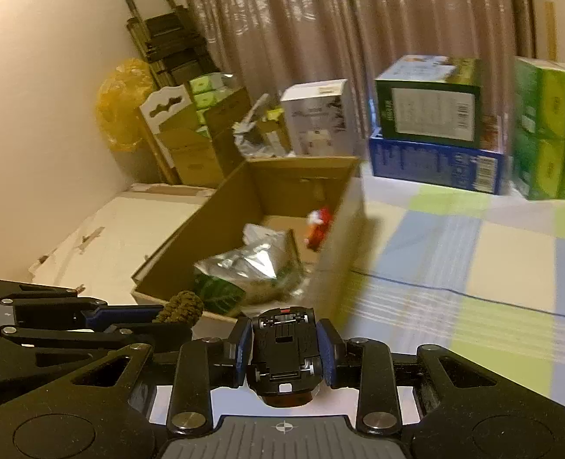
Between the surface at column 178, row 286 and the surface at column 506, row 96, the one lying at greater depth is the surface at column 506, row 96.
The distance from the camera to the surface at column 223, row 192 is 21 inches.
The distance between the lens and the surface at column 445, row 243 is 19 inches.
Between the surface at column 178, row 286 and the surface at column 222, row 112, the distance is 43 inches.
